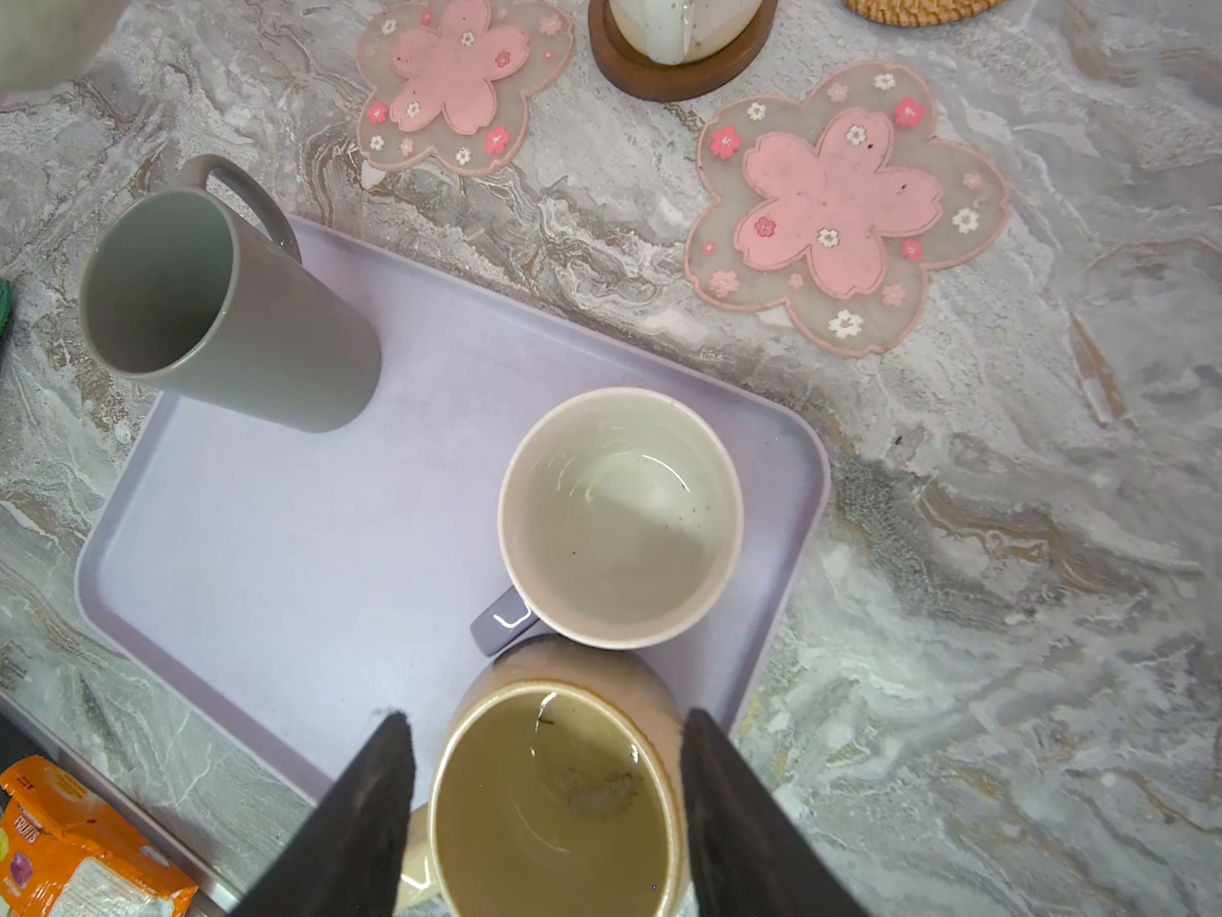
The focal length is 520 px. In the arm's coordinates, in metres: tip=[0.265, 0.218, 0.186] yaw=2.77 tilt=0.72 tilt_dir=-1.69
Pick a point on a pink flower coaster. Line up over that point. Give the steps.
Pink flower coaster: pixel (464, 86)
Spot straight below the gripper: (596, 659)
Gap right in the image ≈ -0.085 m
Gap up in the image ≈ 0.319 m
Image right, in the arm's axes = (cos(yaw), sin(yaw)) = (cos(2.77), sin(2.77)) = (-0.932, 0.363)
Image up, in the arm's axes = (-sin(yaw), cos(yaw)) = (-0.363, -0.932)
Move = gap right × image right + gap up × image up = -0.085 × (-0.932, 0.363) + 0.319 × (-0.363, -0.932) = (-0.037, -0.328) m
New position = tip + move = (0.265, 0.218) + (-0.037, -0.328) = (0.228, -0.110) m
Distance to move = √((-0.037)² + (-0.328)²) = 0.330 m
Lined up to begin with (within 0.02 m)? 0.330 ≥ 0.02, so no
